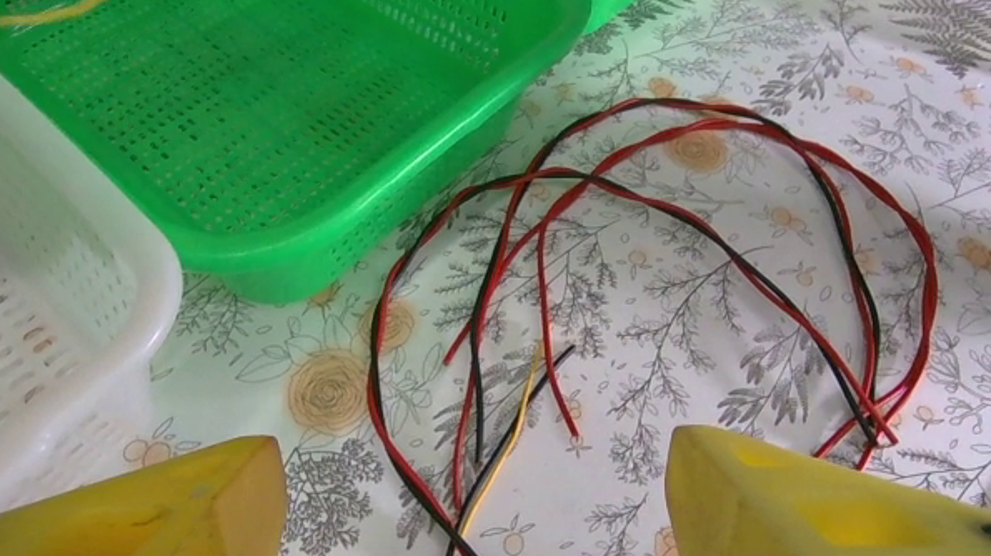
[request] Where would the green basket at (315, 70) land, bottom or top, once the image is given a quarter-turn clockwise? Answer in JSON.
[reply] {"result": "top"}
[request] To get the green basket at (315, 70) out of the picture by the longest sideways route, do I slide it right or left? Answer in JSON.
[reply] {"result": "right"}
